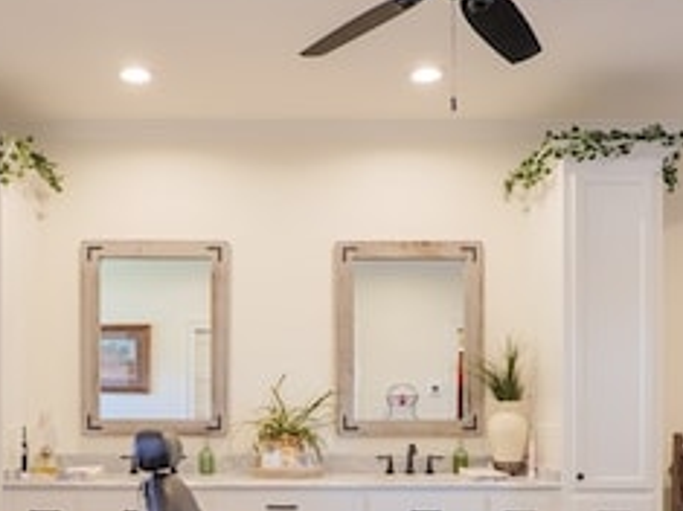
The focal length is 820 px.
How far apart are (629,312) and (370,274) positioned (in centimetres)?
126

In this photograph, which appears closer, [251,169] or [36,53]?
[36,53]

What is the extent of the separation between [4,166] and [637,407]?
3079 mm

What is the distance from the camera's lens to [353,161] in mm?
4425

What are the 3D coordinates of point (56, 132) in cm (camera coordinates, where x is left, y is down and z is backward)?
(149, -62, -432)

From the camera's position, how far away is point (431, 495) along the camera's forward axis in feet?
11.9

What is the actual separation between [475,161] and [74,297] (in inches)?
86.6

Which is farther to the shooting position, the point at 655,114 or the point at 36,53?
the point at 655,114

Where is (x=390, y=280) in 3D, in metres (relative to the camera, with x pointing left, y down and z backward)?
(-0.24, 0.15, -4.32)

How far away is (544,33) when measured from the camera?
11.4 feet

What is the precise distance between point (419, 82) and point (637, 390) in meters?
1.71

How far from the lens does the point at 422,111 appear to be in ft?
14.2

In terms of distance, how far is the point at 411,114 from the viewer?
436cm

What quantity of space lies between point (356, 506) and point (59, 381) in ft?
5.50

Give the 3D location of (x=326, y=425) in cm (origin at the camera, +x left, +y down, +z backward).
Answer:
(8, 89, -417)

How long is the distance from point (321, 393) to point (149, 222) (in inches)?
49.5

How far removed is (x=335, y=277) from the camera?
4.30 m

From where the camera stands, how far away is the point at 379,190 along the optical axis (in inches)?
174

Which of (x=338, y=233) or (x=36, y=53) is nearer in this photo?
(x=36, y=53)

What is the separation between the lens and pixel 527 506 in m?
3.66

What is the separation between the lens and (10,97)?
399 cm
